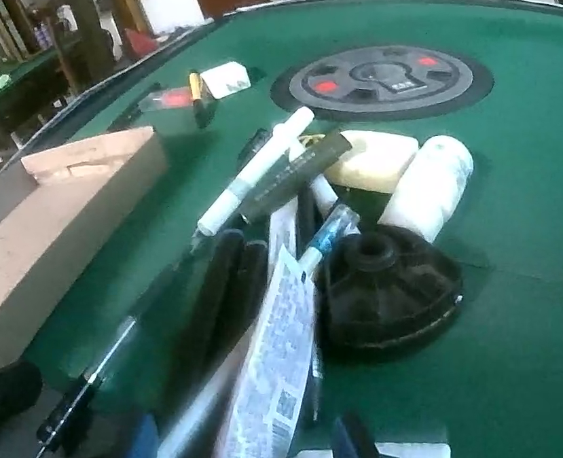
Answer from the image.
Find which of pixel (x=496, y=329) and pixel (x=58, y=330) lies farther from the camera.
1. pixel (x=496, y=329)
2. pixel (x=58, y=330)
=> 2. pixel (x=58, y=330)
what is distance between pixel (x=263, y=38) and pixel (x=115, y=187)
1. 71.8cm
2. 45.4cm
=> 2. 45.4cm
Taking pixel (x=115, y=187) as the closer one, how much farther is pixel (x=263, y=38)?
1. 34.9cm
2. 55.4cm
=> 1. 34.9cm
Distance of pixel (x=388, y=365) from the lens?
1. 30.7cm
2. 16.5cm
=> 2. 16.5cm
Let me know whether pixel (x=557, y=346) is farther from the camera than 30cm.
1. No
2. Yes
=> 1. No
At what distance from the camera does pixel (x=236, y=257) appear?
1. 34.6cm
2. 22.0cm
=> 2. 22.0cm
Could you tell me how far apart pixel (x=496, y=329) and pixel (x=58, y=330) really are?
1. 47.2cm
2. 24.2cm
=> 2. 24.2cm
